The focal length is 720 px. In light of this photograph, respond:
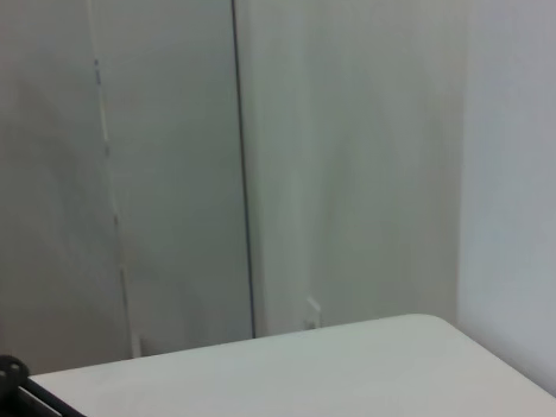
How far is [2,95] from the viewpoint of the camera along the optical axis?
189.2cm

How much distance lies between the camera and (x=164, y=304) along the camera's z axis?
6.838 ft

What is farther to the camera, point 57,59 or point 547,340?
point 57,59

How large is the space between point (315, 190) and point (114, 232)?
2.739ft

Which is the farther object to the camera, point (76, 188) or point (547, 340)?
point (76, 188)

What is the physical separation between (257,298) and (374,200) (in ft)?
3.188

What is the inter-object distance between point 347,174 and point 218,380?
60.2 cm

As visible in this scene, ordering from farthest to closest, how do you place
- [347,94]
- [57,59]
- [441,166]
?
[57,59]
[347,94]
[441,166]

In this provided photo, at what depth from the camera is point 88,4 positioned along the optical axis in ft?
6.038

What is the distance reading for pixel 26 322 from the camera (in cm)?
207.4

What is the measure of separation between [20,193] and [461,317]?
1.491 meters

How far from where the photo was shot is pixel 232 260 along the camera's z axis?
2.049 metres

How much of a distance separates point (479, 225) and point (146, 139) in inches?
52.94

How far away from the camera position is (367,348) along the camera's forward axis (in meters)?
0.734

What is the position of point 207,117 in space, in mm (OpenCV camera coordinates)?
(-190, -246, 1936)

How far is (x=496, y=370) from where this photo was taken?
682mm

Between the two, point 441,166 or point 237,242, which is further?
point 237,242

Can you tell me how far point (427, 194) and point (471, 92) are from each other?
0.733 ft

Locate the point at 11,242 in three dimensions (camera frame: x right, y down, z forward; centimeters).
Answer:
(-74.3, 9.6, 200.9)

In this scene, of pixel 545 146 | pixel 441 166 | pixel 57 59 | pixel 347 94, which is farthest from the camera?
pixel 57 59

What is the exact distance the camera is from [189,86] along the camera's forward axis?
1912mm

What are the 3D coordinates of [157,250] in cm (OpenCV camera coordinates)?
(-34.2, 11.8, 203.6)

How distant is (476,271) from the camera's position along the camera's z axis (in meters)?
0.761
